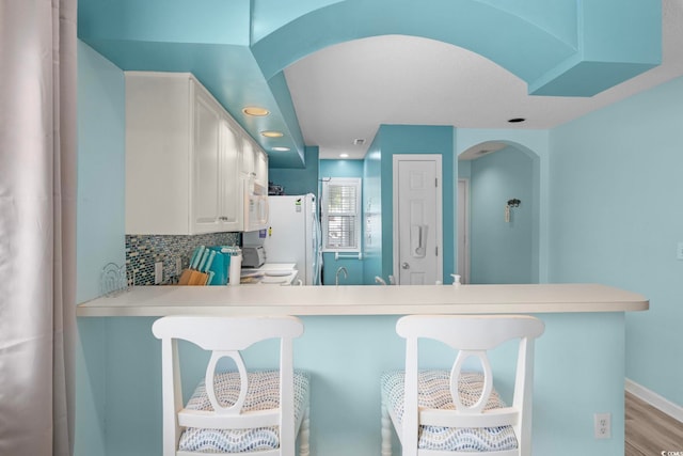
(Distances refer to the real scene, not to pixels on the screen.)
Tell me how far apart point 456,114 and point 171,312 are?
322cm

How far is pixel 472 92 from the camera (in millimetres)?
3008

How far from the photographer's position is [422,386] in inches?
52.9

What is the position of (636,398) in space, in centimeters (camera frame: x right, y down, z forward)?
(234, 135, 290)

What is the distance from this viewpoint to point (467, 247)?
21.8ft

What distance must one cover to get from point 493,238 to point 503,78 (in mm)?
3379

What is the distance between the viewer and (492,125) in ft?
13.3

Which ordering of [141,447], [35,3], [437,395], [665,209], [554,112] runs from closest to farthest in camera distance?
1. [35,3]
2. [437,395]
3. [141,447]
4. [665,209]
5. [554,112]

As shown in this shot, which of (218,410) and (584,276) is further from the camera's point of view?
(584,276)

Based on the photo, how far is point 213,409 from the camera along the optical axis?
1118 mm

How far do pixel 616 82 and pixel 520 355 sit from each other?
1.46 meters

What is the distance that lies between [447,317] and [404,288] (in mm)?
775

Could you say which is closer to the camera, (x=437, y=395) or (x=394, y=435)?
(x=437, y=395)

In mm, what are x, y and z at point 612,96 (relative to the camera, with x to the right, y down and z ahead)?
(2279, -1106, 3080)

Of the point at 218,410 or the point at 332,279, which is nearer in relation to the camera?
the point at 218,410

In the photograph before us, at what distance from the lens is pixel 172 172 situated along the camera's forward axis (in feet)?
5.99

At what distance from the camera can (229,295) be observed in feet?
5.44

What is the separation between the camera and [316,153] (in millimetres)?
5102

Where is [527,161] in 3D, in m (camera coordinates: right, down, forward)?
(2.44, -0.87, 4.79)

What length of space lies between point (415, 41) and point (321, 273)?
13.1 ft

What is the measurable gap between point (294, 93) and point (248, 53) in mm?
1538

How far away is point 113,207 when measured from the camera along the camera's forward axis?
5.54 feet

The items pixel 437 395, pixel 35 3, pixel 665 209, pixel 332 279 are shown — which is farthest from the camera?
pixel 332 279
